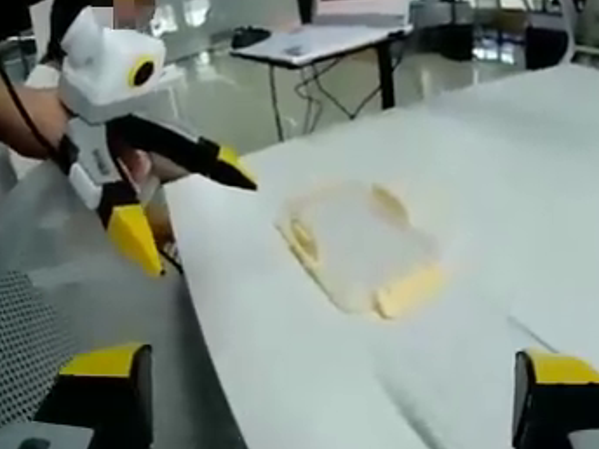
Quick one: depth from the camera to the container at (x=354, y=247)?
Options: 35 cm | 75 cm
35 cm
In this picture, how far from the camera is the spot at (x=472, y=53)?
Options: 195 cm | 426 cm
426 cm
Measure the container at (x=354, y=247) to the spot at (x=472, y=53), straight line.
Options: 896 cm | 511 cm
511 cm
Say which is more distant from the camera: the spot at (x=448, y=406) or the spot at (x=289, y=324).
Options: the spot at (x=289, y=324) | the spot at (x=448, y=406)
the spot at (x=289, y=324)
